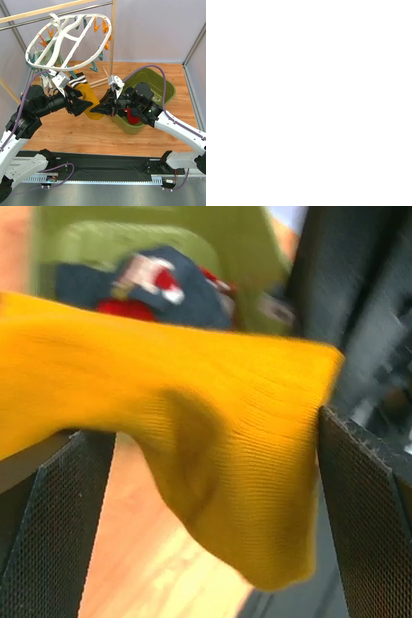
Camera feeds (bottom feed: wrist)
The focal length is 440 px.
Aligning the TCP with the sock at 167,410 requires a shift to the left.
